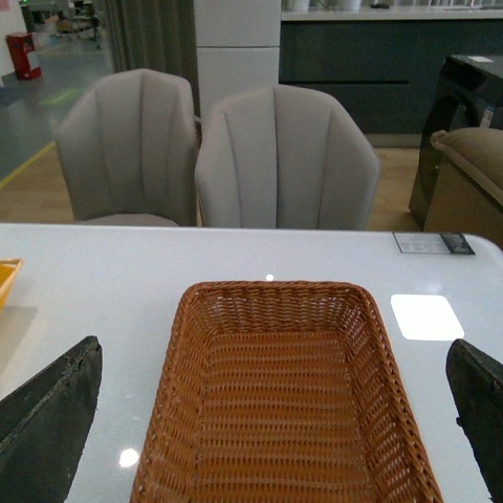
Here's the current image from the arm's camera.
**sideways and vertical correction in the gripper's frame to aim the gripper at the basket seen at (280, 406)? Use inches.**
right: 1.4 in; down: 12.0 in

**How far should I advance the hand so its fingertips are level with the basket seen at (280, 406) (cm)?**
around 24.1 cm

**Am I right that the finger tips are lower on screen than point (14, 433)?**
no

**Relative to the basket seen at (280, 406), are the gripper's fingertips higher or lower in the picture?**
higher

